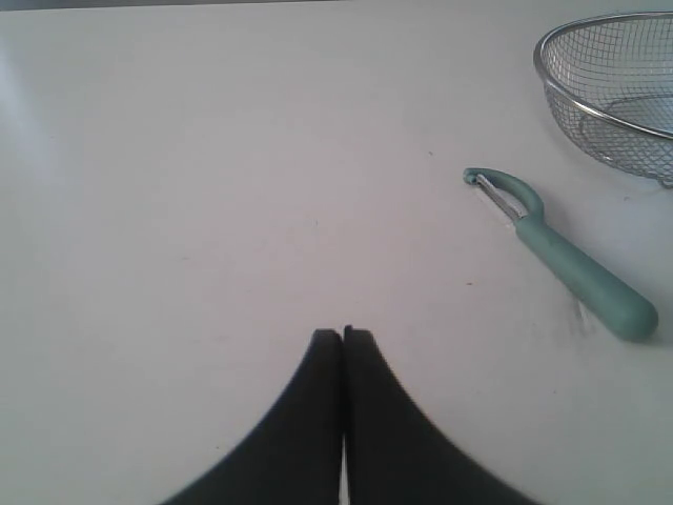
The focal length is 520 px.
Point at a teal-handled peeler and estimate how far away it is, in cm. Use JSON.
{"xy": [567, 261], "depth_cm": 29.3}
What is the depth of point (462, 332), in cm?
27.3
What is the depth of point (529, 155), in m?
0.399
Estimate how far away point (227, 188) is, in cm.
36.5
